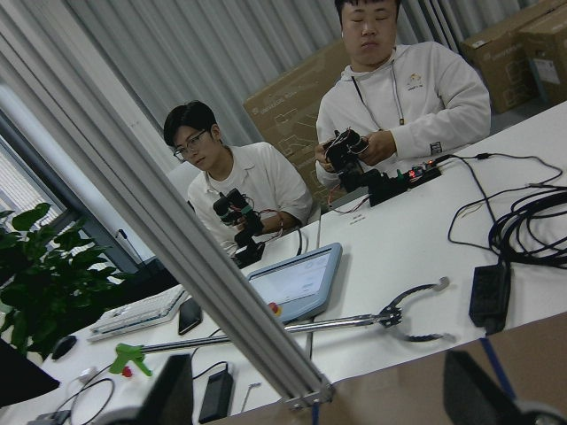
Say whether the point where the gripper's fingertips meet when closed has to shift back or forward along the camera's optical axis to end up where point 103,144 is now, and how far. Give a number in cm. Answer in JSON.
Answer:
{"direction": "forward", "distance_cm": 25.2}

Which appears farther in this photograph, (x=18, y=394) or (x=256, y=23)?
(x=256, y=23)

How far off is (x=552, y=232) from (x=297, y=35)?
271.0 centimetres

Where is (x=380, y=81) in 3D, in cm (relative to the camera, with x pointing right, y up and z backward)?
(30.7, 42.2, -133.0)

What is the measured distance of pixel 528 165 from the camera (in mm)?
876

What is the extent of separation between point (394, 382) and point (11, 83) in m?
0.544

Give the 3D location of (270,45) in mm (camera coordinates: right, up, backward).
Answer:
(-110, 1244, -3069)

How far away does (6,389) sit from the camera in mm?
959

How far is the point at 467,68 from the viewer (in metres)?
1.258

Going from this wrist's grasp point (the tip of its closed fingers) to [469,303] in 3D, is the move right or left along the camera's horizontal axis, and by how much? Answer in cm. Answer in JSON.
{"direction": "right", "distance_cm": 27.0}

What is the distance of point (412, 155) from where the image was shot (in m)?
1.251

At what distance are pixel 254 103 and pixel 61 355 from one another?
6.329ft

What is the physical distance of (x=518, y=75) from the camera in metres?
2.584

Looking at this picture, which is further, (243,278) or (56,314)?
(56,314)

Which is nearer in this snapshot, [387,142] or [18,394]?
[18,394]

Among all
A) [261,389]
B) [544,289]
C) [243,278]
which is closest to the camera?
[243,278]

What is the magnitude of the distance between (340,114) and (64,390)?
4.049ft

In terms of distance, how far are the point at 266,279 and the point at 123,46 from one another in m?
2.896

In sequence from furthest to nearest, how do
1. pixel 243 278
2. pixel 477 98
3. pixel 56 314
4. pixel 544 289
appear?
pixel 56 314, pixel 477 98, pixel 544 289, pixel 243 278

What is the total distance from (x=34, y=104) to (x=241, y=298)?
11.65 inches

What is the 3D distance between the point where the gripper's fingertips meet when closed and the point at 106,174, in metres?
0.344

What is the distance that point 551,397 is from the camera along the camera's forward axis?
0.413 meters

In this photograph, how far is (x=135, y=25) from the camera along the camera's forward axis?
3.135 meters

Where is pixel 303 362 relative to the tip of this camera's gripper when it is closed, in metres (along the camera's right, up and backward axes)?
(0.012, -0.138, -0.377)

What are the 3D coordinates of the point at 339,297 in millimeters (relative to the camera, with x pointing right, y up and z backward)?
(114, -179, -862)

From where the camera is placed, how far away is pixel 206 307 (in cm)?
49.8

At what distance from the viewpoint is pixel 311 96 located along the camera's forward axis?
2.785 m
